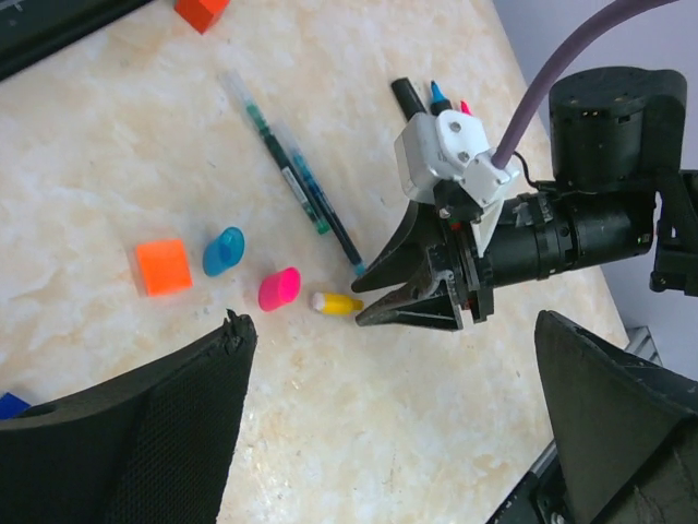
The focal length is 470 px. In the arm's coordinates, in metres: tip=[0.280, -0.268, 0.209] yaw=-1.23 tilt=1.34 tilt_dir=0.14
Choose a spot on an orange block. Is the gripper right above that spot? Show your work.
Orange block: at (160, 255)
Where the gripper would land: (191, 387)
Gap right in the picture ~ -0.036 m
Gap up in the picture ~ 0.072 m
Picture right, in the arm's axes = (cos(yaw), sin(yaw)) = (cos(-1.23), sin(-1.23)) = (0.334, -0.942)
Picture up, in the arm's axes = (-sin(yaw), cos(yaw)) = (0.942, 0.334)
Move = gap right * picture right + gap up * picture up = -0.036 * (0.334, -0.942) + 0.072 * (0.942, 0.334) = (0.056, 0.058) m
New position = tip + move = (0.280, -0.268) + (0.056, 0.058) = (0.336, -0.210) m
Length of the move = sqrt(0.056**2 + 0.058**2) = 0.081 m
Lined up (within 0.02 m)? 0.081 >= 0.02, so no
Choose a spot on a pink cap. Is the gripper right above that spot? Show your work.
Pink cap: at (279, 289)
Where the gripper would land: (191, 387)
Gap right in the picture ~ 0.036 m
Gap up in the picture ~ 0.063 m
Picture right, in the arm's axes = (cos(yaw), sin(yaw)) = (cos(-1.23), sin(-1.23)) = (0.334, -0.942)
Picture up, in the arm's axes = (-sin(yaw), cos(yaw)) = (0.942, 0.334)
Move = gap right * picture right + gap up * picture up = 0.036 * (0.334, -0.942) + 0.063 * (0.942, 0.334) = (0.071, -0.013) m
New position = tip + move = (0.280, -0.268) + (0.071, -0.013) = (0.351, -0.281) m
Length of the move = sqrt(0.071**2 + (-0.013)**2) = 0.072 m
Lined up (within 0.02 m)? 0.072 >= 0.02, so no
